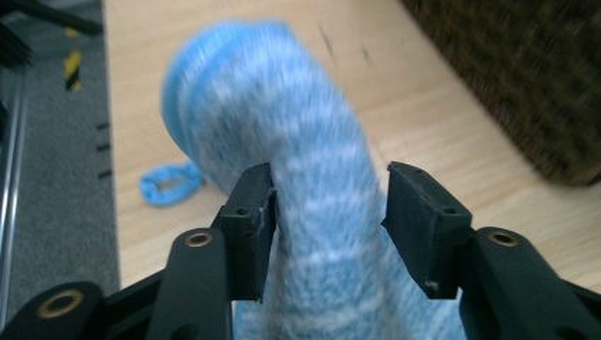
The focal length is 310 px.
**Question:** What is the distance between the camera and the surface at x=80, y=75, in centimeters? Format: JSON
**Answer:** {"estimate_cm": 107.6}

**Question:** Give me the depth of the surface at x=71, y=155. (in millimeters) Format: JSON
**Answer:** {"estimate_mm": 938}

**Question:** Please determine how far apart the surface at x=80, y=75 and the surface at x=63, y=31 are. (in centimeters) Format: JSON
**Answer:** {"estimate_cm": 26.3}

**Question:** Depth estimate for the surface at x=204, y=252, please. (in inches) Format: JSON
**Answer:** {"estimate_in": 2.5}

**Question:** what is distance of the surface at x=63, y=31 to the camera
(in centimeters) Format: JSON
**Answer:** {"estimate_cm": 117.7}

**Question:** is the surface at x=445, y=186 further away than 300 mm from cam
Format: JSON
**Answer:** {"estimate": false}

